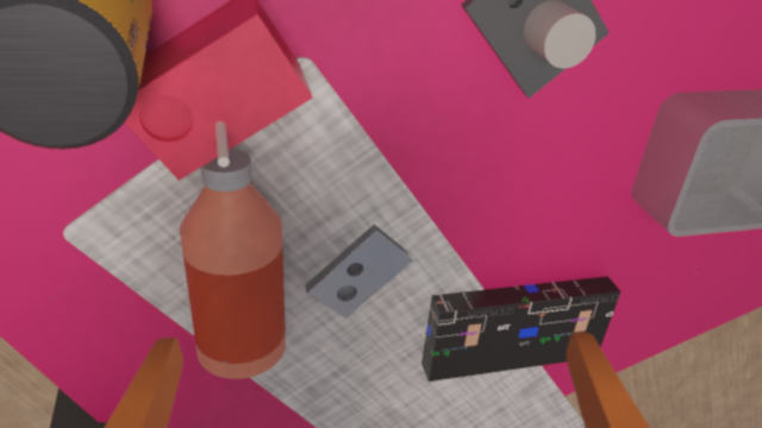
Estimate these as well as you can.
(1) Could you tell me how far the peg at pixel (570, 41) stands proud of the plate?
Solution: ~30 mm.
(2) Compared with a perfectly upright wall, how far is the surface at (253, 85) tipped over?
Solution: ~90 deg.
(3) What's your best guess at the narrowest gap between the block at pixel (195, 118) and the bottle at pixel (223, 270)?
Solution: ~6 mm.
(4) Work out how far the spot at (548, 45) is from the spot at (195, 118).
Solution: ~214 mm.
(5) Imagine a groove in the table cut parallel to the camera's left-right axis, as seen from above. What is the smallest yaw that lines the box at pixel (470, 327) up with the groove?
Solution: ~4 deg.
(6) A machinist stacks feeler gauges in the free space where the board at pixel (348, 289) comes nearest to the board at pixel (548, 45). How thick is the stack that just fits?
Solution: ~144 mm.
